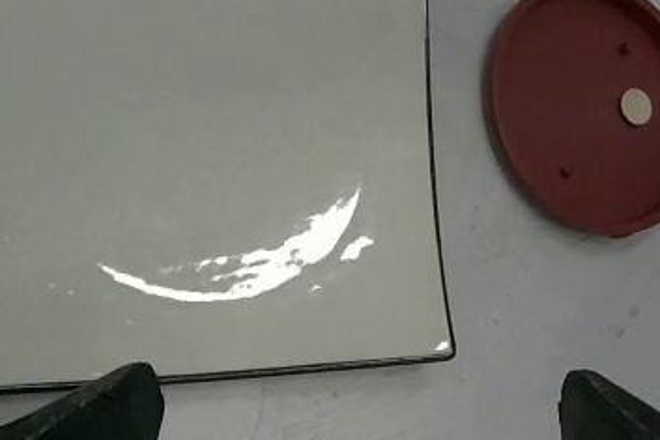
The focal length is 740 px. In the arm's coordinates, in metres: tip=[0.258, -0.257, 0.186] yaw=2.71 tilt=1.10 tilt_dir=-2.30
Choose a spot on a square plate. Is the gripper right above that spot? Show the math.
Square plate: at (165, 150)
Going straight down, the gripper lands at: (170, 393)
Error right in the image ≈ -0.008 m
Error up in the image ≈ 0.096 m
Image right, in the arm's axes = (cos(yaw), sin(yaw)) = (cos(2.71), sin(2.71)) = (-0.908, 0.418)
Image up, in the arm's axes = (-sin(yaw), cos(yaw)) = (-0.418, -0.908)
Move = error right × image right + error up × image up = -0.008 × (-0.908, 0.418) + 0.096 × (-0.418, -0.908) = (-0.033, -0.091) m
Target = tip + move = (0.258, -0.257) + (-0.033, -0.091) = (0.225, -0.348) m
Length of the move = √((-0.033)² + (-0.091)²) = 0.097 m
Lined up (within 0.02 m)? 0.097 ≥ 0.02, so no
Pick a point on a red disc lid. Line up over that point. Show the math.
Red disc lid: at (597, 117)
Going straight down, the gripper lands at: (170, 393)
Error right in the image ≈ 0.227 m
Error up in the image ≈ 0.155 m
Image right, in the arm's axes = (cos(yaw), sin(yaw)) = (cos(2.71), sin(2.71)) = (-0.908, 0.418)
Image up, in the arm's axes = (-sin(yaw), cos(yaw)) = (-0.418, -0.908)
Move = error right × image right + error up × image up = 0.227 × (-0.908, 0.418) + 0.155 × (-0.418, -0.908) = (-0.271, -0.046) m
Target = tip + move = (0.258, -0.257) + (-0.271, -0.046) = (-0.013, -0.303) m
Length of the move = √((-0.271)² + (-0.046)²) = 0.275 m
Lined up to begin with (within 0.02 m)? 0.275 ≥ 0.02, so no
